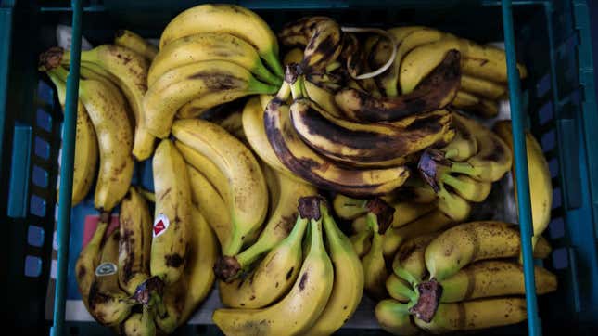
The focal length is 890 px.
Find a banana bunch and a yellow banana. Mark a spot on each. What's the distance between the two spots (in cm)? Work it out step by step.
Banana bunch: pixel (465, 166), depth: about 98.7 cm
Yellow banana: pixel (108, 139), depth: about 108.9 cm
Offset across the image: about 42.0 cm
Depth offset = 108.9 - 98.7 = 10.2 cm
Total distance = sqrt(offset across the image^2 + depth offset^2) = sqrt(42.0^2 + 10.2^2) = 43.2 cm
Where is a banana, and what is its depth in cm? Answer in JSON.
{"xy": [364, 135], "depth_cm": 95.0}
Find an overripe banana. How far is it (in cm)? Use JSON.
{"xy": [170, 213], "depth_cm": 104.0}
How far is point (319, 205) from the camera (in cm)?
96.1
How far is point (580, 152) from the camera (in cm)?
106.3
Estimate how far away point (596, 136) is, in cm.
104.8
